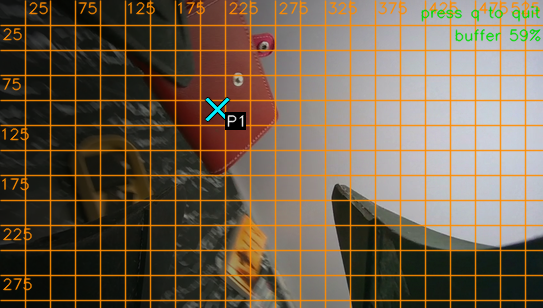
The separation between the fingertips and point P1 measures 6 centimetres.
